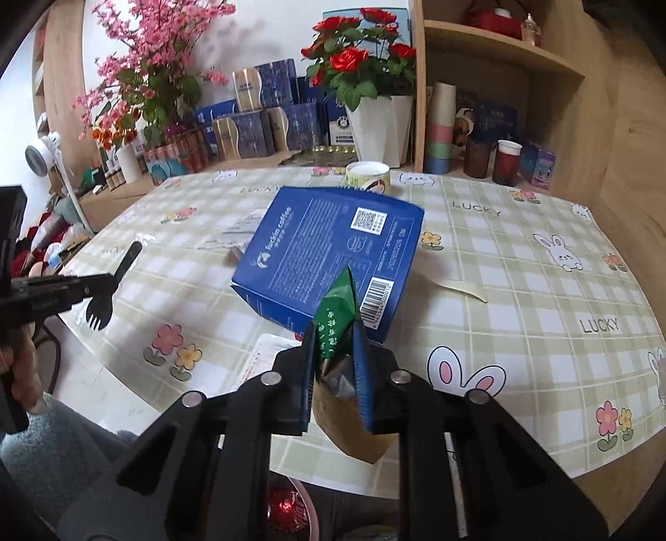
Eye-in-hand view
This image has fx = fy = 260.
**Question:** Tell me the distance from the camera to pixel (484, 443).
A) 8 centimetres
B) 4 centimetres
**Answer:** B)

**Question:** Which one is deeper in the image, the blue coffee box at (329, 250) or the green sachet at (336, 321)?
A) the blue coffee box
B) the green sachet
**Answer:** A)

**Question:** For my depth test, please say which of the packet at (350, 425) and pixel (172, 334) is the farther object.
A) the packet at (350, 425)
B) pixel (172, 334)
**Answer:** B)

**Question:** Give me the direct distance from the packet at (350, 425) to the pale paper strip at (458, 285).
A) 35 centimetres
B) 21 centimetres
**Answer:** B)

**Question:** What is the distance between the camera and the pale paper strip at (458, 285)?
A) 16 centimetres
B) 25 centimetres
**Answer:** B)

**Question:** Compute the depth of pixel (301, 471) in camera coordinates.
A) 7 centimetres
B) 13 centimetres
**Answer:** B)

**Question:** How far back is pixel (508, 352) relative to pixel (345, 406), as seen by the camera?
A) 9 centimetres
B) 4 centimetres
C) 19 centimetres
D) 39 centimetres
**Answer:** A)

**Question:** what's the gap in depth from pixel (327, 411) to pixel (417, 187)
A) 16 centimetres
B) 7 centimetres
C) 35 centimetres
**Answer:** C)

